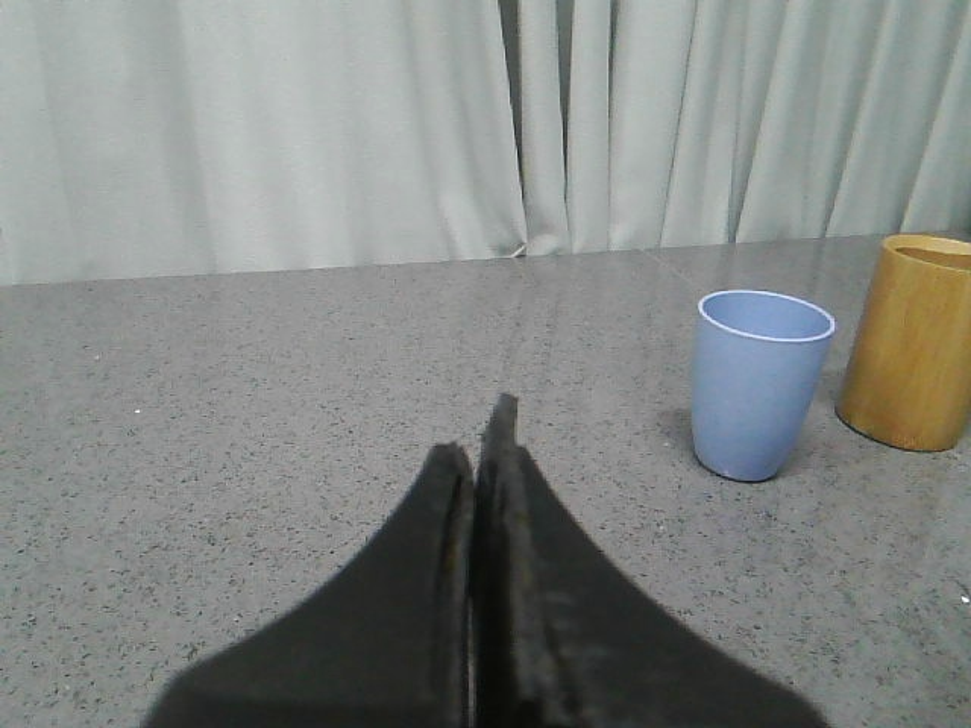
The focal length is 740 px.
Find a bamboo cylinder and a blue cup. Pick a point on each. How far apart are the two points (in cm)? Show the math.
Bamboo cylinder: at (905, 398), depth ~ 50.1 cm
Blue cup: at (760, 340), depth ~ 41.8 cm
Difference in the image plane ~ 13.2 cm
Depth difference = 50.1 - 41.8 = 8.3 cm
Distance = sqrt(difference in the image plane**2 + depth difference**2) = sqrt(13.2**2 + 8.3**2) = 15.6 cm
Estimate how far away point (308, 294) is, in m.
0.737
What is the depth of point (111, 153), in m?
0.703
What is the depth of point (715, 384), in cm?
45.0
